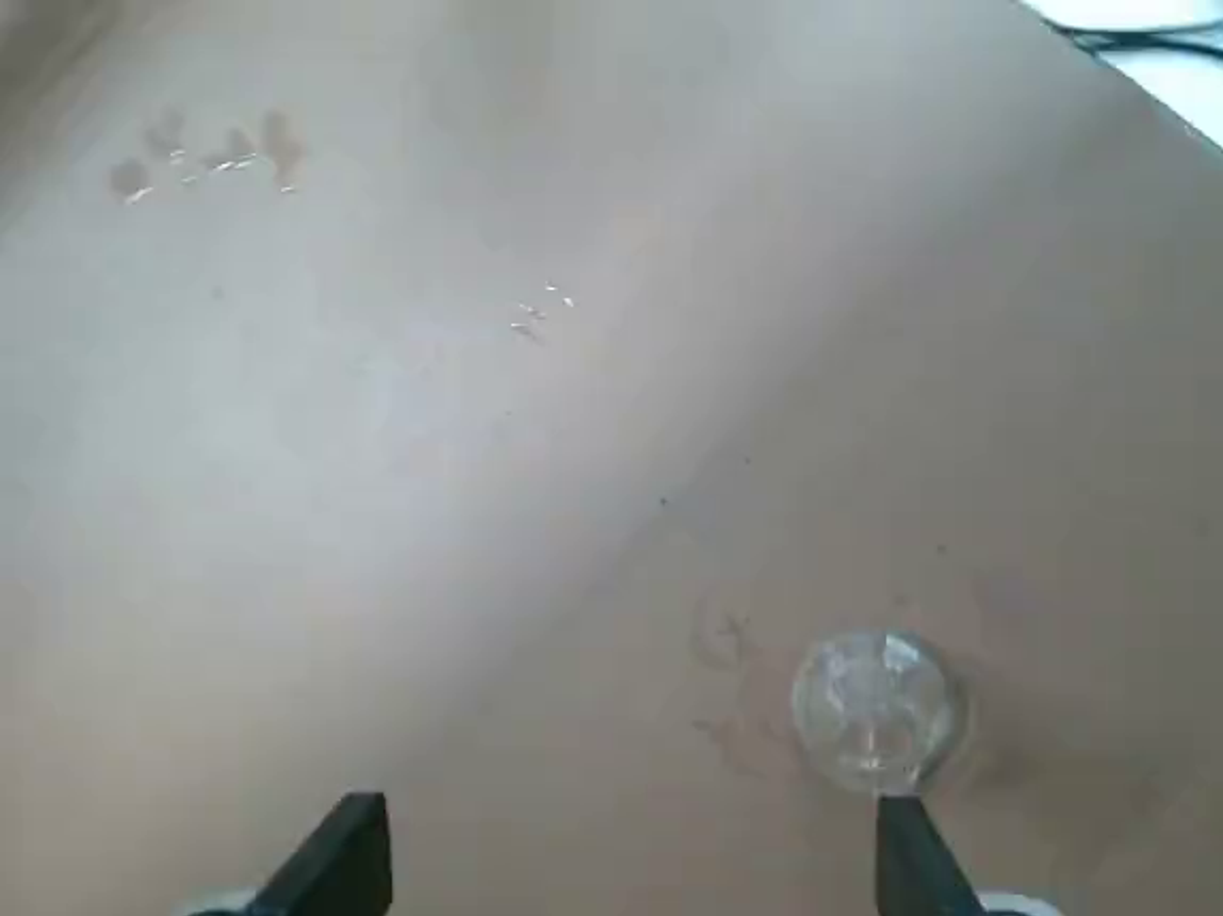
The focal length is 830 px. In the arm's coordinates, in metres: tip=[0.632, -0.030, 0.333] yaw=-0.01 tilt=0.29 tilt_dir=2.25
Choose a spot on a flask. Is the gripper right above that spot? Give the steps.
Flask: pixel (878, 712)
Going straight down, the gripper lands at: (777, 666)
Error right in the image ≈ 0.056 m
Error up in the image ≈ -0.025 m
Image right, in the arm's axes = (cos(yaw), sin(yaw)) = (cos(-0.01), sin(-0.01)) = (1.000, -0.010)
Image up, in the arm's axes = (-sin(yaw), cos(yaw)) = (0.010, 1.000)
Move = error right × image right + error up × image up = 0.056 × (1.000, -0.010) + (-0.025) × (0.010, 1.000) = (0.056, -0.026) m
Goal = tip + move = (0.632, -0.030) + (0.056, -0.026) = (0.688, -0.056) m
Distance to move = √(0.056² + (-0.026)²) = 0.062 m
Lined up (within 0.02 m)? 0.062 ≥ 0.02, so no
